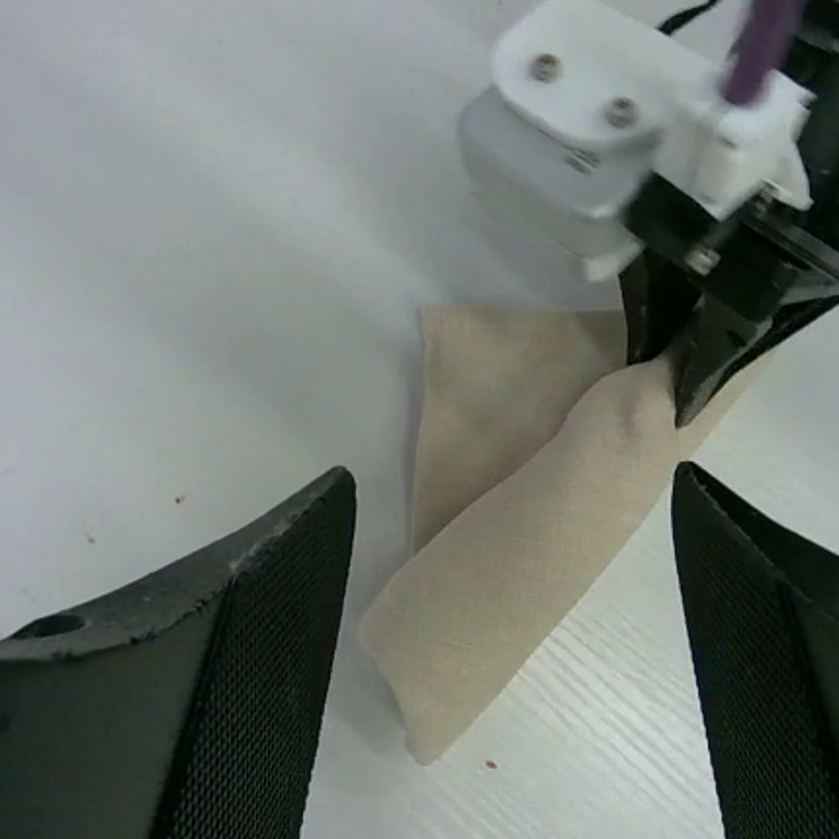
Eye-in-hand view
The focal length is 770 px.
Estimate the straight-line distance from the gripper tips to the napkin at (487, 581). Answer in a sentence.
The napkin at (487, 581) is located 12 centimetres from the end effector's fingertips.

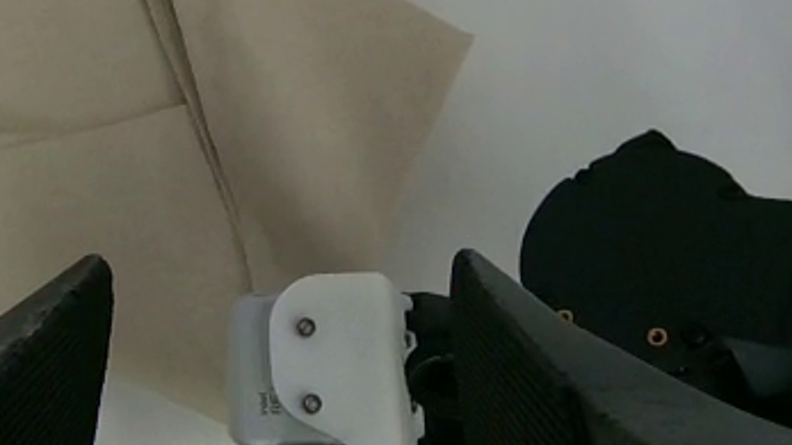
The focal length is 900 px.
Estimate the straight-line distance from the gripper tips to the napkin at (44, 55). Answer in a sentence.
The napkin is located 30 centimetres from the end effector's fingertips.

